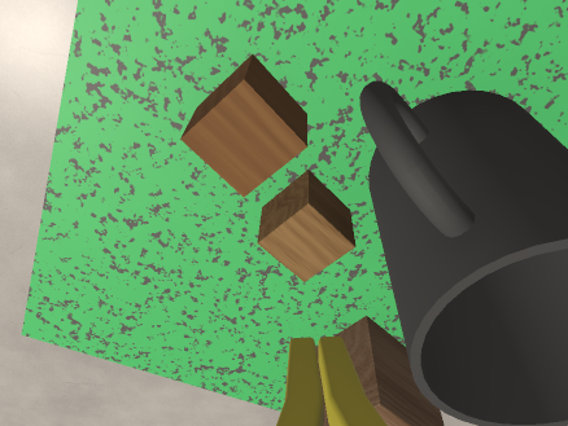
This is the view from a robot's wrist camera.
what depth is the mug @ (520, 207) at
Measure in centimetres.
In camera coordinates, the mug @ (520, 207) has a depth of 12.4 cm.
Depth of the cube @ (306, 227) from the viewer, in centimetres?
The cube @ (306, 227) appears at a camera distance of 20.0 cm.
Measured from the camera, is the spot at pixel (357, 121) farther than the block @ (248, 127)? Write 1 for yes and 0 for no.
1
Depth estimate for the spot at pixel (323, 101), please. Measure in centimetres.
Relative to the camera, the spot at pixel (323, 101) sits at a depth of 20.2 cm.
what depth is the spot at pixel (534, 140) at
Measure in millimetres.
The camera sees the spot at pixel (534, 140) at a depth of 156 mm.
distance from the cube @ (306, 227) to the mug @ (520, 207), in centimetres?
Straight-line distance, the cube @ (306, 227) to the mug @ (520, 207): 9.3 cm.
